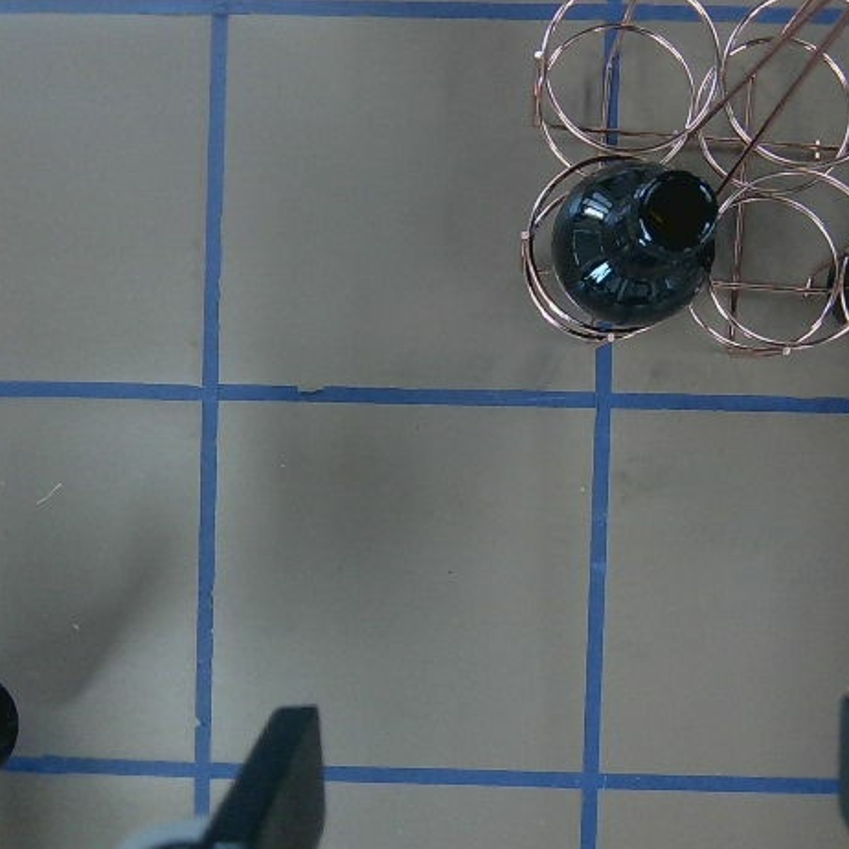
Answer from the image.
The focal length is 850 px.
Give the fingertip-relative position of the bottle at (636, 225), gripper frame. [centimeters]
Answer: Right by 2.8 centimeters, up by 10.7 centimeters and forward by 12.5 centimeters
